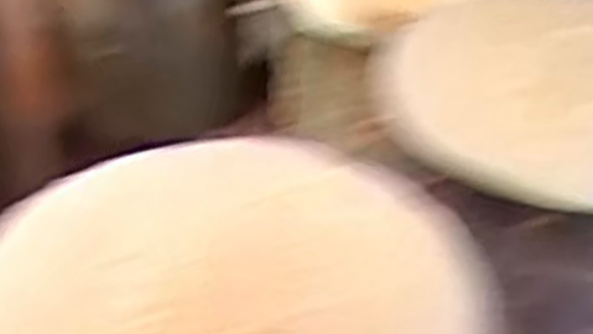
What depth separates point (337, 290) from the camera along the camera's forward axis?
70.0 cm

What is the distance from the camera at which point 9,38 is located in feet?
5.490

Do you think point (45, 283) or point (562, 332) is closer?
point (45, 283)

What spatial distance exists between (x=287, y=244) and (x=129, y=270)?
0.415ft

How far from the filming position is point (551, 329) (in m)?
0.907

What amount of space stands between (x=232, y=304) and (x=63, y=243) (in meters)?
0.148

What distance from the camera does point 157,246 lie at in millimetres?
718

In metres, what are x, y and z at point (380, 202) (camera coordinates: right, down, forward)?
(0.071, 0.030, 0.790)

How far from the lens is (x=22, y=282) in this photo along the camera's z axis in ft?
2.257

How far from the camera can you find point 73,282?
0.688 meters

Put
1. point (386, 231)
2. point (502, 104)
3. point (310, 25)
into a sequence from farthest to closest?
point (310, 25) → point (502, 104) → point (386, 231)

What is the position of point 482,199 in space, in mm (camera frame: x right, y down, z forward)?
(161, 29, 812)

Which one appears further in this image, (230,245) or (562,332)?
(562,332)

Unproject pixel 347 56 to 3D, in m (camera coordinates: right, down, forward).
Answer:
(0.077, -0.169, 1.435)

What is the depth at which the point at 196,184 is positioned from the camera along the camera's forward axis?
30.80 inches

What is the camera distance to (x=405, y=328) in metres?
0.685

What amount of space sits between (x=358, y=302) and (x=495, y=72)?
343mm

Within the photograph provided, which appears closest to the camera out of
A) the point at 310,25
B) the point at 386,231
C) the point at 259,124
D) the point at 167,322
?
the point at 167,322

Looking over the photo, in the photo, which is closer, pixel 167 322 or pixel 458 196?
pixel 167 322

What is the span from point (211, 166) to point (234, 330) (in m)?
0.190

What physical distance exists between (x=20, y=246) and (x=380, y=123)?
37.7 centimetres

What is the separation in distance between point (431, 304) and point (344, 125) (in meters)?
0.879

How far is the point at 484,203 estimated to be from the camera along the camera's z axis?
81.1 cm
